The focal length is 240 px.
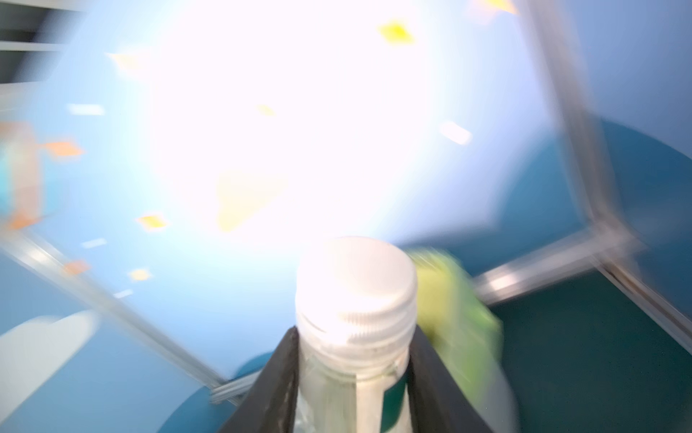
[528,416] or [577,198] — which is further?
[577,198]

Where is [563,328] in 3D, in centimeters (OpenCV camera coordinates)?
(41.3, 23.3, 46.5)

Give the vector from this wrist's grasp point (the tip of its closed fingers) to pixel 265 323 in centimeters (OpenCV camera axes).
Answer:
(-24.2, 29.2, 62.2)

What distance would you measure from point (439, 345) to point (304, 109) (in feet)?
1.30

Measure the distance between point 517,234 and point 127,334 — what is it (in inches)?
43.92

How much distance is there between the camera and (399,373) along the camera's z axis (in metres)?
0.08

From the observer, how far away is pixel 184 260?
0.63 m

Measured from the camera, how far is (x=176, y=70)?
42.9 centimetres

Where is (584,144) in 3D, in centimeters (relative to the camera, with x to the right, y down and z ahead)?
(39.4, -8.3, 40.3)

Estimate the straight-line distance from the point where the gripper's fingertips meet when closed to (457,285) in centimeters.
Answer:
27.6

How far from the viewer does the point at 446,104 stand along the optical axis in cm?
41.9

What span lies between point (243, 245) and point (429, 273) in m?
0.43

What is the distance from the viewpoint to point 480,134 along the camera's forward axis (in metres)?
0.44

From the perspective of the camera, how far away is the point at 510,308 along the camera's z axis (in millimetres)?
546

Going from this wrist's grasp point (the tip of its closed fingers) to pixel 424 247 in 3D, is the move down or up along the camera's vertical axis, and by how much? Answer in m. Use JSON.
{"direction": "down", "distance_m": 0.052}

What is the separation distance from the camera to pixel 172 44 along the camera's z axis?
1.349 ft

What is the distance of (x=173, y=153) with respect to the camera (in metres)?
0.50

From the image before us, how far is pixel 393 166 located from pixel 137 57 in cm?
49.3

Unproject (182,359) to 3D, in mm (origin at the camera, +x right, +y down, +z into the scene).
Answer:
(-554, 505, 813)

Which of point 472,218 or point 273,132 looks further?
point 472,218

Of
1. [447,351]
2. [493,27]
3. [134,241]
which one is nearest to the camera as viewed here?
[447,351]

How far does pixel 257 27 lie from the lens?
0.39 metres

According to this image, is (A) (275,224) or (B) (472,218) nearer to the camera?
(B) (472,218)

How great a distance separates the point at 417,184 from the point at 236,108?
371mm

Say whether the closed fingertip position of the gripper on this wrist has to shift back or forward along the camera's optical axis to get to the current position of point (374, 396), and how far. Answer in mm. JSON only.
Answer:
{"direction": "back", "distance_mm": 21}

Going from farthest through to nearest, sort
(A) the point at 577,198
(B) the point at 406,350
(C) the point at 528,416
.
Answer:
(A) the point at 577,198 → (C) the point at 528,416 → (B) the point at 406,350

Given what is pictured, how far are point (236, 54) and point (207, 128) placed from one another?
0.467 feet
